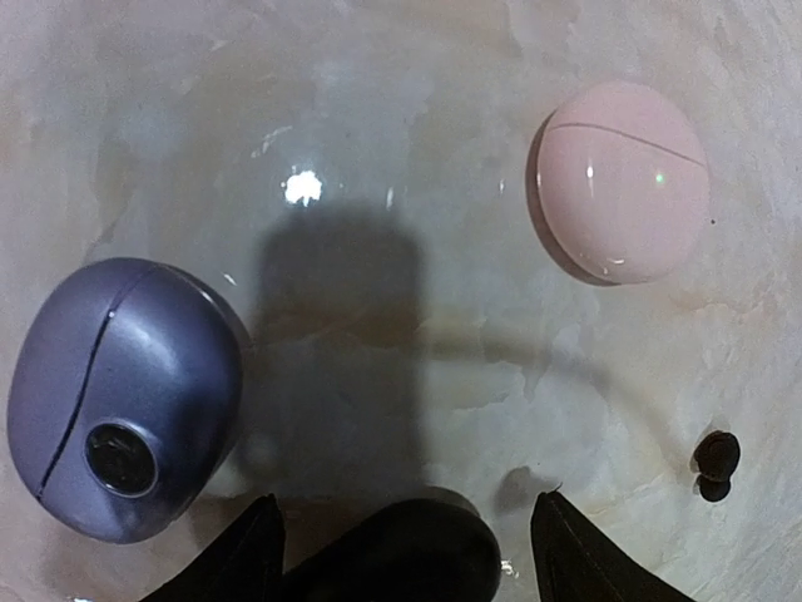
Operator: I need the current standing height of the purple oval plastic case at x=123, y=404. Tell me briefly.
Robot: It's 28 millimetres tall.
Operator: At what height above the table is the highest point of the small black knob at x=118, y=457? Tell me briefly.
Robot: Its top is 28 millimetres up.
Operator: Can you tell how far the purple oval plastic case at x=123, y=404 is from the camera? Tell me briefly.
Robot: The depth is 61 millimetres.
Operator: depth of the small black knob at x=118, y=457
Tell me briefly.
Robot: About 61 millimetres.
